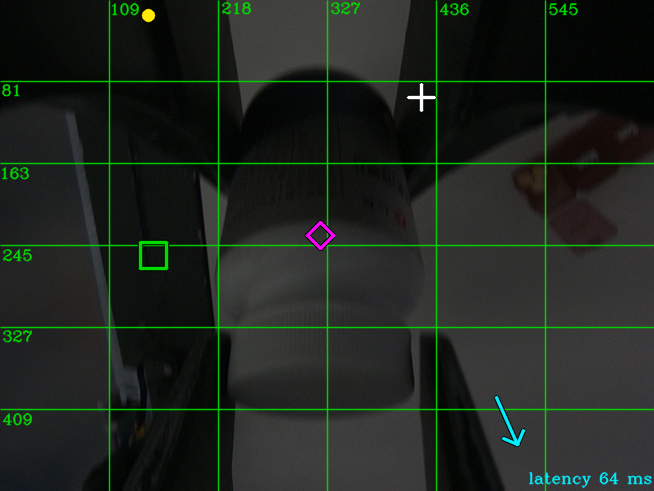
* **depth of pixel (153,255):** 39.4 centimetres
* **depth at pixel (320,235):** 7.7 centimetres
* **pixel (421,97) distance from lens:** 10.1 centimetres
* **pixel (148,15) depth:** 6.5 centimetres
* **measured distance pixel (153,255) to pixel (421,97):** 35.3 centimetres
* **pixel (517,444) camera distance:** 35.9 centimetres
